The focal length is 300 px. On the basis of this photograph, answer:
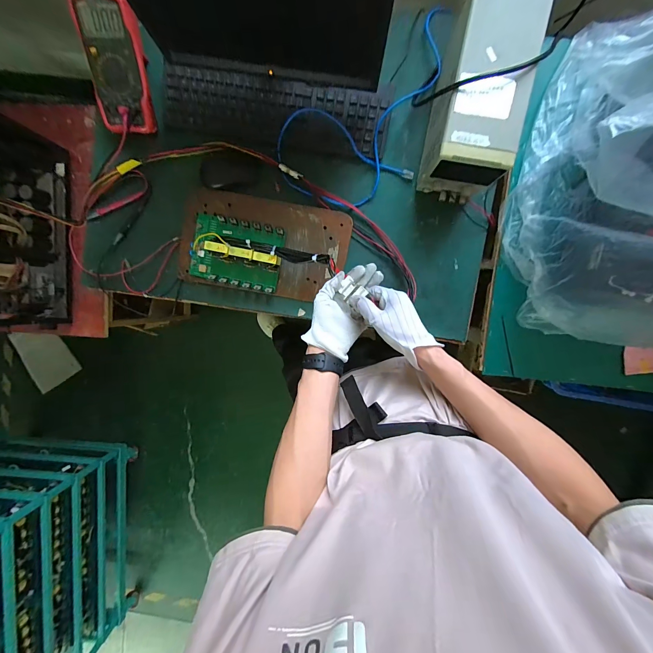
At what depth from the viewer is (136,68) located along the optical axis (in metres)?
0.550

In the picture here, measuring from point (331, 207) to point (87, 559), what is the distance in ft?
5.683

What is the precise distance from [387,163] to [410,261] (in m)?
0.198

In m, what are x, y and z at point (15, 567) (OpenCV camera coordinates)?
(-1.019, 0.792, 0.997)

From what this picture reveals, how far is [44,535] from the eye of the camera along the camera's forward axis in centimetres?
108.6

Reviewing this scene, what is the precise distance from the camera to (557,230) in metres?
0.486

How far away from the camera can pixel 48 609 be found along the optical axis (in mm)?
1130

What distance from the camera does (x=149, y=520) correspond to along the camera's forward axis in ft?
4.964

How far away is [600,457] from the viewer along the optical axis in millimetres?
1474

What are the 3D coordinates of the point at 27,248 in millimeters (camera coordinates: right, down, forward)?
(-726, -189, 738)

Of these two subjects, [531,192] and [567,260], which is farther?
[531,192]

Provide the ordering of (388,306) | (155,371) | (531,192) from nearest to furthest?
(388,306) < (531,192) < (155,371)

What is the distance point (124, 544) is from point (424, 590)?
1825mm

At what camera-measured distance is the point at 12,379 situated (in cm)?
150.8

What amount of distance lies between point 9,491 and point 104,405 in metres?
0.454

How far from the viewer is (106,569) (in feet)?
4.516

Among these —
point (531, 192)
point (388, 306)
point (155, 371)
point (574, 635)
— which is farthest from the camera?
point (155, 371)

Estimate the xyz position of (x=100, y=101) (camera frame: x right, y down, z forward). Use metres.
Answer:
(-0.426, -0.425, 0.574)

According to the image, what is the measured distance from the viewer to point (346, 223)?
0.611 metres

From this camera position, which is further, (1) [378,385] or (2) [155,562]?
(2) [155,562]

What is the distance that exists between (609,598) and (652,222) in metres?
0.422

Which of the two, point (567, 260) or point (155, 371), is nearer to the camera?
point (567, 260)

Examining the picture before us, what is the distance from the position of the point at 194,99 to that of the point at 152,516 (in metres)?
1.773
